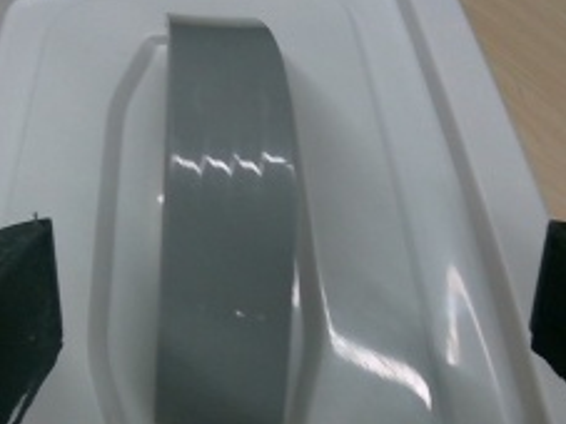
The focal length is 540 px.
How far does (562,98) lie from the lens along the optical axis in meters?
0.326

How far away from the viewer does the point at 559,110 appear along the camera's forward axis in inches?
12.72

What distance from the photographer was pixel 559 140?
316 millimetres

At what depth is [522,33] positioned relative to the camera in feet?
1.121

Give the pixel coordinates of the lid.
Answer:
[415, 133]

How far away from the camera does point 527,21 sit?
34.6 centimetres

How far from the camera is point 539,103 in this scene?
32.4 centimetres
